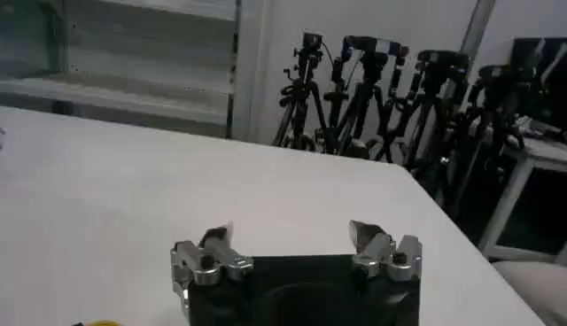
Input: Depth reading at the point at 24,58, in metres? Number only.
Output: 1.23
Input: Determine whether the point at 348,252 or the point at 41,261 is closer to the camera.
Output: point at 41,261
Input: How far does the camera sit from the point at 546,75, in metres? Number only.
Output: 1.25
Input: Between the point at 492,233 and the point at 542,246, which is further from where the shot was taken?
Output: point at 542,246
